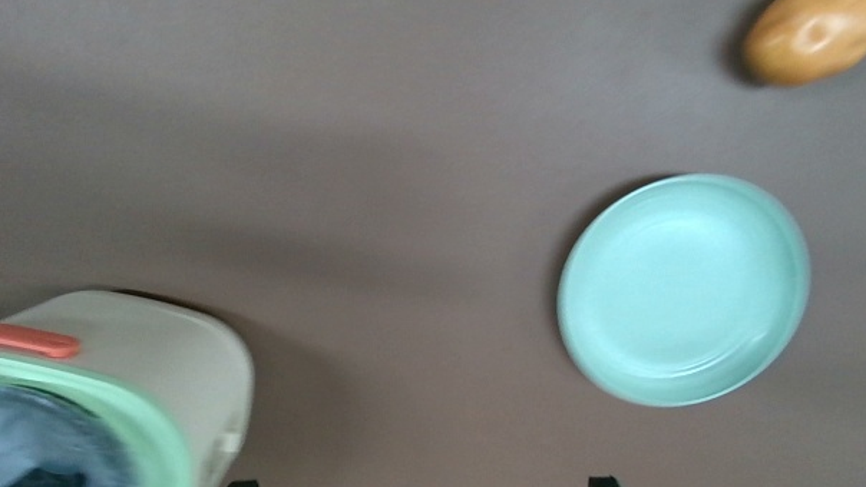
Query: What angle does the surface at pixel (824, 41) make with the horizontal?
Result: 14 deg
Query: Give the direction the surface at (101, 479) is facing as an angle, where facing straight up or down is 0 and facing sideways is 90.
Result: 8 deg
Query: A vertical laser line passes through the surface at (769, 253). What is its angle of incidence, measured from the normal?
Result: 19 deg
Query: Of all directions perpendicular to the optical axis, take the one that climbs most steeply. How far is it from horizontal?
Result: 13 deg
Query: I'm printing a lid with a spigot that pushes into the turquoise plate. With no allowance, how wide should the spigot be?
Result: 7 inches
